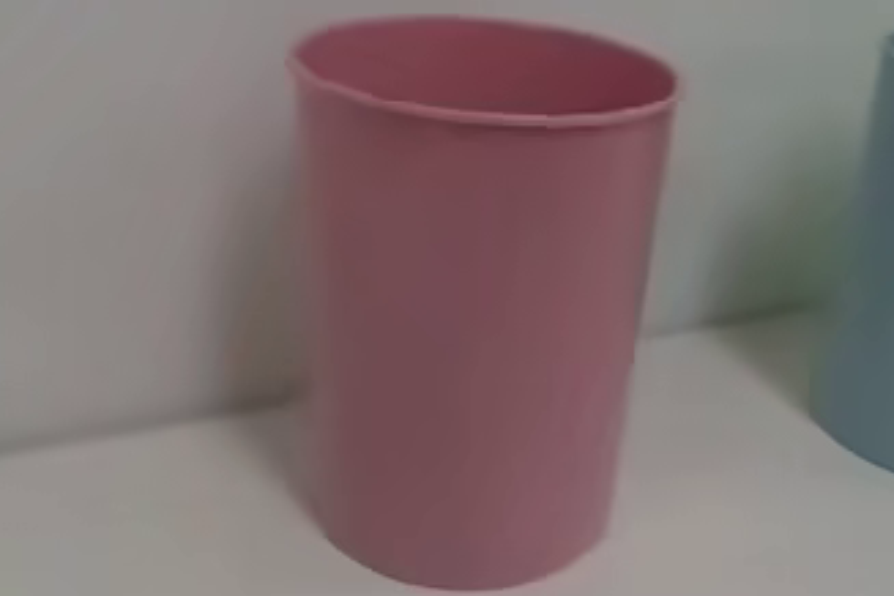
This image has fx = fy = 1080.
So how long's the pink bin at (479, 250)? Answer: About 26.7 cm.
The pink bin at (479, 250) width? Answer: Maybe 13.9 cm.
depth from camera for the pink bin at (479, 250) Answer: About 40.5 cm from the camera.
